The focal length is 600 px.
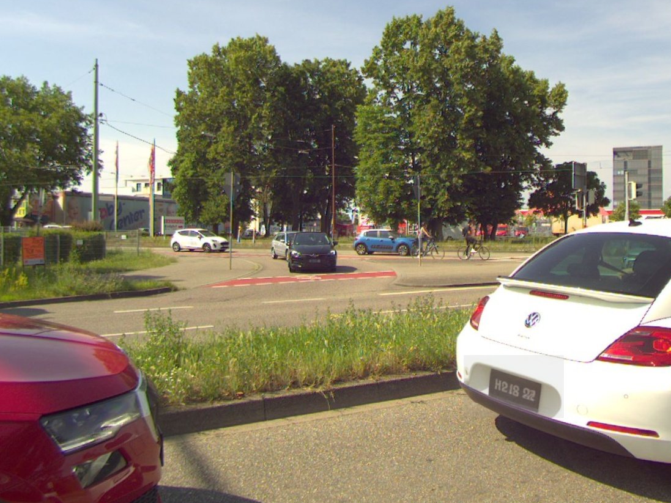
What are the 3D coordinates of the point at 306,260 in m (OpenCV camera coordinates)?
(-1.06, 0.29, 21.97)

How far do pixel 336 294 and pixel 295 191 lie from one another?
197 ft

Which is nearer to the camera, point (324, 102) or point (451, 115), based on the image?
point (451, 115)

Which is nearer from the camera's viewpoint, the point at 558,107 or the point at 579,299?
the point at 579,299

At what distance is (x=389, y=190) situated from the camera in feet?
186

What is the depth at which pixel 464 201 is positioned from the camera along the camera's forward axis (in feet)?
206

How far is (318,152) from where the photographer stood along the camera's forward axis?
249 ft

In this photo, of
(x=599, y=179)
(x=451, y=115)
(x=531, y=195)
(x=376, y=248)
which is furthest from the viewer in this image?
(x=531, y=195)

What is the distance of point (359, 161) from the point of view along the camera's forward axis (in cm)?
5967

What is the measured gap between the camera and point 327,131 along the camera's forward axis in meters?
68.4

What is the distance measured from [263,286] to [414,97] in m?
46.9

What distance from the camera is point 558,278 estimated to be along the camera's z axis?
368 centimetres

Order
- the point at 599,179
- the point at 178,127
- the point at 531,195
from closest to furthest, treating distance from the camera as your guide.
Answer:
1. the point at 599,179
2. the point at 531,195
3. the point at 178,127

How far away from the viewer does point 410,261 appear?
82.5ft

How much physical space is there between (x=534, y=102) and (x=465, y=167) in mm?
9914

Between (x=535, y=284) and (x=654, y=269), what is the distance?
0.71 metres

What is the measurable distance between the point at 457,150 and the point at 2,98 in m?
59.9

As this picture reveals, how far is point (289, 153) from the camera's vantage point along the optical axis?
67.1 metres

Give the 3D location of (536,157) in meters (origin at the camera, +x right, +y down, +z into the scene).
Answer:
(20.50, -9.26, 60.71)

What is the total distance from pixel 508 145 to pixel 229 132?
3016 cm

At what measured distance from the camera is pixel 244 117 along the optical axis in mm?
67201

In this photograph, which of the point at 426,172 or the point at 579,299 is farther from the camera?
the point at 426,172

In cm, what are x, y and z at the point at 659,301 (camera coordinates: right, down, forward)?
(183, 27, 339)
